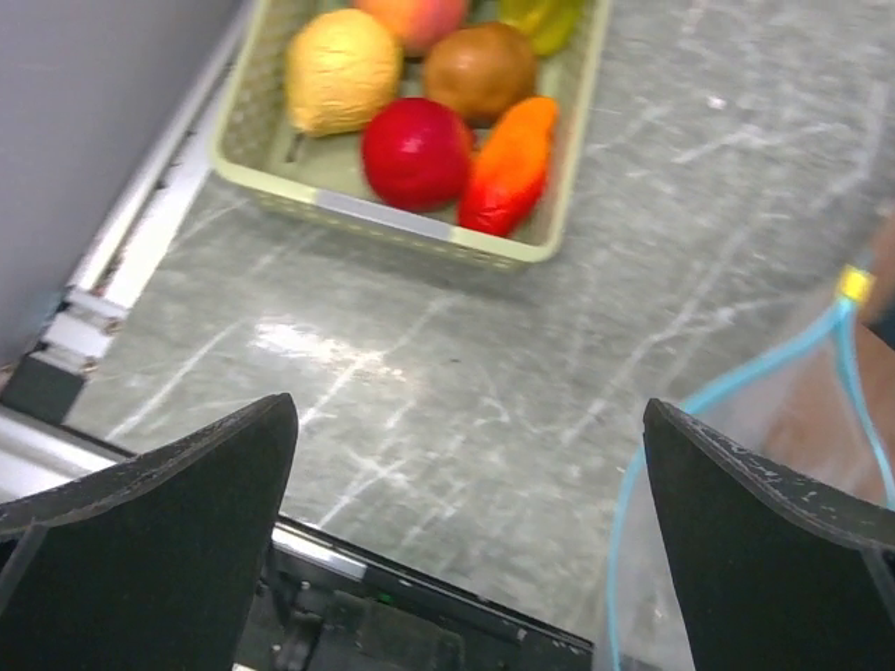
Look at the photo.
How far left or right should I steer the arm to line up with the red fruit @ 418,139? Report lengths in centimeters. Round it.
I'd say 4cm left.
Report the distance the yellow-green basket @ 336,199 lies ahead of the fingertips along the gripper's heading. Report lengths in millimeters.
Something like 200mm.
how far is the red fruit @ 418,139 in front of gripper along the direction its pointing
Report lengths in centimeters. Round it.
Estimated 25cm.
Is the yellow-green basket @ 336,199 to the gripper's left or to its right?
The yellow-green basket @ 336,199? left.
